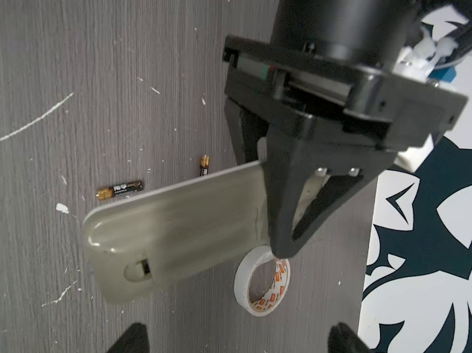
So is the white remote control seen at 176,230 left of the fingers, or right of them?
I'm going with left.
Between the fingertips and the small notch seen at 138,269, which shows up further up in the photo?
The small notch seen at 138,269 is further up in the photo.
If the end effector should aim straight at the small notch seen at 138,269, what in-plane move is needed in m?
Go 0.043 metres to the left and 0.002 metres up.
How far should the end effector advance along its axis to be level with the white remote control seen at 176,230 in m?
Around 0.037 metres forward.
